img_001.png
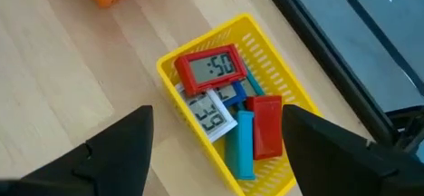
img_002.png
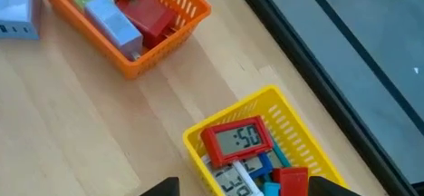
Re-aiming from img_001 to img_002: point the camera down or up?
up
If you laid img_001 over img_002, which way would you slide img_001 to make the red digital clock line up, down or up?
down
